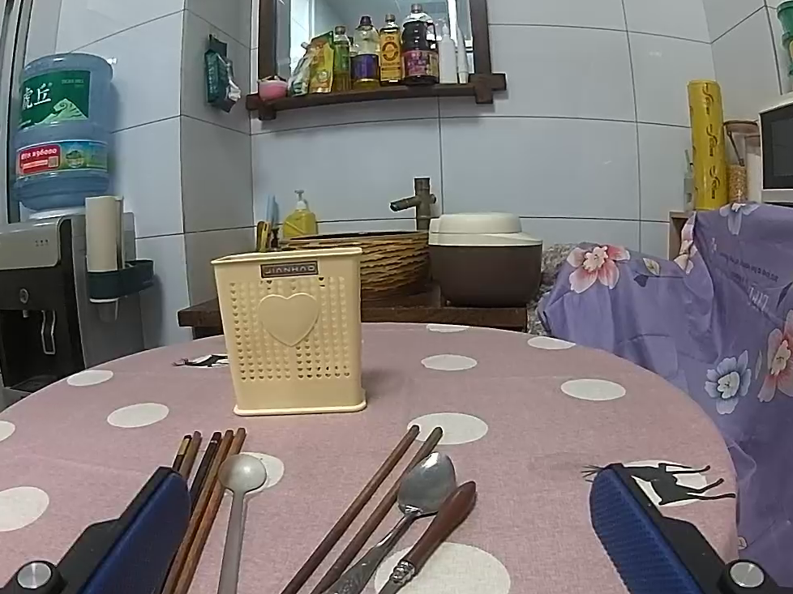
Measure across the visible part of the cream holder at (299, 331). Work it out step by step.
Physical size ≈ 13.0 cm
Opposite edges: (225, 334), (360, 328)
Size in the image = √((360 − 225)² + (334 − 328)²) = 135 px
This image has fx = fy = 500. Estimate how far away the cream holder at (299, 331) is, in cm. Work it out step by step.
Distance from the camera = focal length × physical size / size in the image = 500 × 13.0 / 135 = 48.1 cm
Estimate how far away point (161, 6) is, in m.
1.01
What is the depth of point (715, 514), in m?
0.26
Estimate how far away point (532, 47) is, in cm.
126.2
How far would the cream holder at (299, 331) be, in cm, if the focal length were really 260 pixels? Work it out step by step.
Distance from the camera = focal length × physical size / size in the image = 260 × 13.0 / 135 = 25.0 cm
